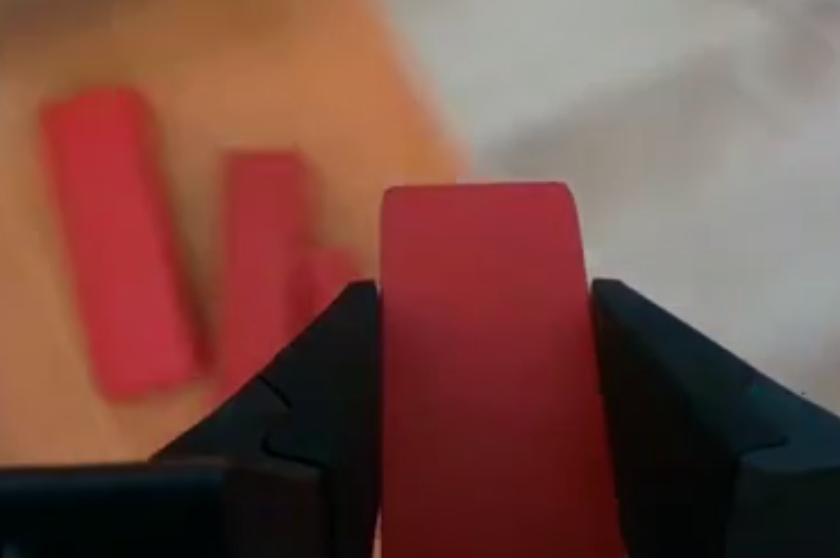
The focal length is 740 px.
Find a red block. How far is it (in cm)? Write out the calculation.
Pixel: (500, 506)
Opposite edges: (384, 389), (598, 389)
Size in the image = 598 - 384 = 214 px
Physical size ~ 2.6 cm
Distance from the camera = focal length * physical size / size in the image = 740 * 2.6 / 214 = 9.0 cm
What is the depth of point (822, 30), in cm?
25.1
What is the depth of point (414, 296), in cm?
9.6
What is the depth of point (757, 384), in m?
0.073
